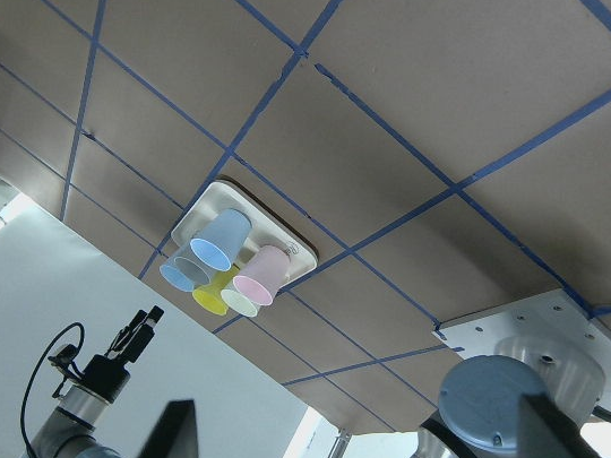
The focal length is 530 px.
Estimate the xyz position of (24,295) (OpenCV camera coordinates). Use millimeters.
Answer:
(-1185, 281, 2242)

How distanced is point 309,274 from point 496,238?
369 millimetres

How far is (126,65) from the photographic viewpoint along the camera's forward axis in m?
0.74

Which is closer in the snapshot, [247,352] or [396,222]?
[396,222]

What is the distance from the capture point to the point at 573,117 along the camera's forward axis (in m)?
0.48

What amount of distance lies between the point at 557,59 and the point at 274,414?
7.692ft

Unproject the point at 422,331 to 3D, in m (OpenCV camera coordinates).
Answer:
(0.198, 0.175, 0.892)

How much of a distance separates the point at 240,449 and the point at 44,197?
1600 millimetres

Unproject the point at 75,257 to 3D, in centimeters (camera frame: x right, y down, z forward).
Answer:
(-103.0, 12.6, 237.7)

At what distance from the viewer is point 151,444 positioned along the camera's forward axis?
122mm

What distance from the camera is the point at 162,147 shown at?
0.86m

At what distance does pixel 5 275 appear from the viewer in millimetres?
2237

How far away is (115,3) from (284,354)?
866 millimetres

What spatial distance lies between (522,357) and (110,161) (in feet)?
2.53

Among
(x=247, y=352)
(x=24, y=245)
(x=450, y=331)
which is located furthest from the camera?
(x=24, y=245)

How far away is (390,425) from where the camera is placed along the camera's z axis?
1281 mm

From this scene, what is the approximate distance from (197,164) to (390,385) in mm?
615

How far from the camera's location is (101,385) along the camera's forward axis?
874mm

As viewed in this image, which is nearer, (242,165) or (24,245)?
(242,165)

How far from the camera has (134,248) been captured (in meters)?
1.23

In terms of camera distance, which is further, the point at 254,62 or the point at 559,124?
the point at 254,62

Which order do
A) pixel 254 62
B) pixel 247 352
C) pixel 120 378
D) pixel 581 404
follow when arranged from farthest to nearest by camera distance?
pixel 247 352, pixel 120 378, pixel 581 404, pixel 254 62

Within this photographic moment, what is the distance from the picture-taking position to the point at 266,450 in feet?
8.04
